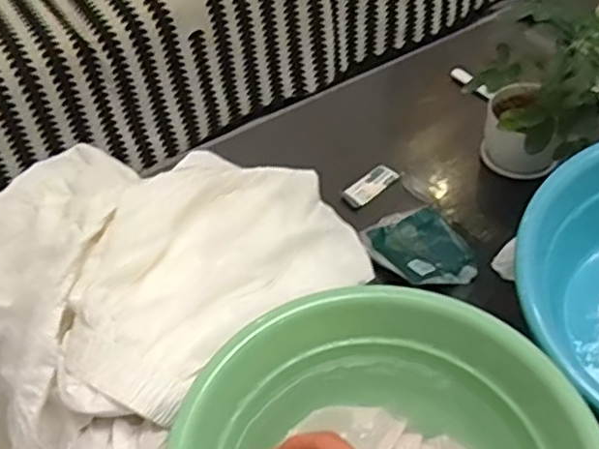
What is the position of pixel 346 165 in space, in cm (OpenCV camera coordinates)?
(9.3, -11.4, 131.4)

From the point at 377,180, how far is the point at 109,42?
2.243 feet

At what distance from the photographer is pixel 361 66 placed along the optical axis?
5.633ft

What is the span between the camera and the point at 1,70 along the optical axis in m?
1.220

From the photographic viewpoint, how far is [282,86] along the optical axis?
162.8 centimetres

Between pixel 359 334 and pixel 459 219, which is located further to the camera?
pixel 459 219

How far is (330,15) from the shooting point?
155.4 centimetres

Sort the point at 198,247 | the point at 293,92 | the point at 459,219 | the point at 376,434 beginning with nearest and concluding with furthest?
the point at 376,434
the point at 198,247
the point at 459,219
the point at 293,92

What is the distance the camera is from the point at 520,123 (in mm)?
820

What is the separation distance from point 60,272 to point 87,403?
15.5 centimetres

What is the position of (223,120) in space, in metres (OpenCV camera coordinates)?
(-0.180, -0.244, 1.577)

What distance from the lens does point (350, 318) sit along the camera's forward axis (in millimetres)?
659

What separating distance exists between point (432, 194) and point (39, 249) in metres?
0.497

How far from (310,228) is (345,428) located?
0.847 feet

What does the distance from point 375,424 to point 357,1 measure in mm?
1200

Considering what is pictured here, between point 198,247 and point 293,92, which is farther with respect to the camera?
point 293,92

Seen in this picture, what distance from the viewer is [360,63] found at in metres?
1.724

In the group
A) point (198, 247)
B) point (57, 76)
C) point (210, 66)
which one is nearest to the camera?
point (198, 247)

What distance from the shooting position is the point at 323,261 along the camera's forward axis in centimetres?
79.1

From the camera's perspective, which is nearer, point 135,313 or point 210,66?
point 135,313

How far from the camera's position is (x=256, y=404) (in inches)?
25.00

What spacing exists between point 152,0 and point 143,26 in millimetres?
53

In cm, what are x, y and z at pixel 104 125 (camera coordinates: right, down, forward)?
(-40.4, -20.6, 139.2)
